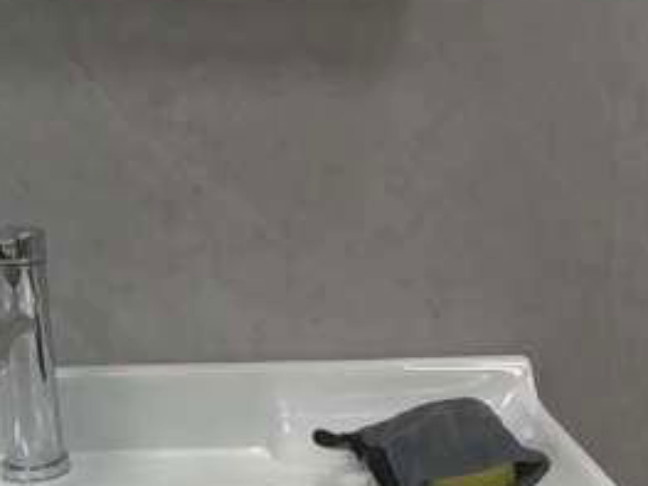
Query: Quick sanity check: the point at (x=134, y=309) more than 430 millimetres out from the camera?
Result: Yes.
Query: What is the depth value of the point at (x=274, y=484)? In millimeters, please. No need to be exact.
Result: 740 millimetres.
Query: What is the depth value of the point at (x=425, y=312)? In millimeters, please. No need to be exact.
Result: 836 millimetres.
